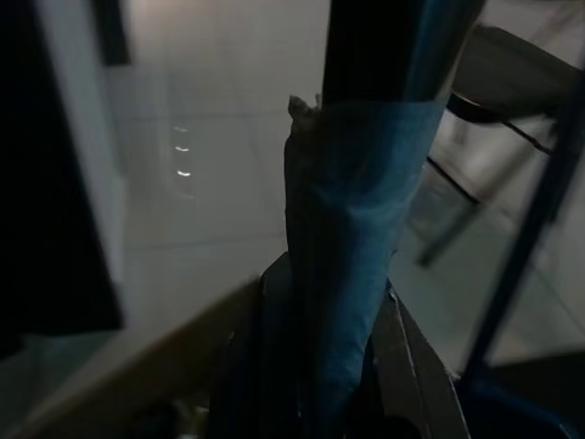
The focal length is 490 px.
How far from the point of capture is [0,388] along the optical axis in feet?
2.60

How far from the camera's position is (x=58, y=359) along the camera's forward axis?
82.6 centimetres

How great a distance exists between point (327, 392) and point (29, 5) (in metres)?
0.59

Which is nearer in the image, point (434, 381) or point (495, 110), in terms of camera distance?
point (434, 381)

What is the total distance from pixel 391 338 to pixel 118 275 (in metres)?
0.88

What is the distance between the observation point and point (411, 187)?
0.210 feet

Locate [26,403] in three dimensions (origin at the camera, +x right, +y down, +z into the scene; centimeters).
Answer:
(-43.2, 29.7, 78.0)

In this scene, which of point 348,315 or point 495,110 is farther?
point 495,110

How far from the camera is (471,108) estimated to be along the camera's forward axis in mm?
878

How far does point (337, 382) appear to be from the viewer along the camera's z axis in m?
0.07

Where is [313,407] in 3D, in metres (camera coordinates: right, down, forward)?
(0.003, 0.027, 0.069)

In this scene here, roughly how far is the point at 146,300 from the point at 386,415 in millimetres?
923

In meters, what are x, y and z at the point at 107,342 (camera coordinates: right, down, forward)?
(-0.327, 0.217, 0.857)

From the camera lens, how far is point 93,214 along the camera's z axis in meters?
0.73

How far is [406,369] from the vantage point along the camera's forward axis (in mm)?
71

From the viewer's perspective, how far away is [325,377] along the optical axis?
2.70 inches

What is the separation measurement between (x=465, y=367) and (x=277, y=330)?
1.544 feet

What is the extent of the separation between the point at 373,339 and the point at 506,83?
39.15 inches

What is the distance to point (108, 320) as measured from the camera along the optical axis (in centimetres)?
85.5
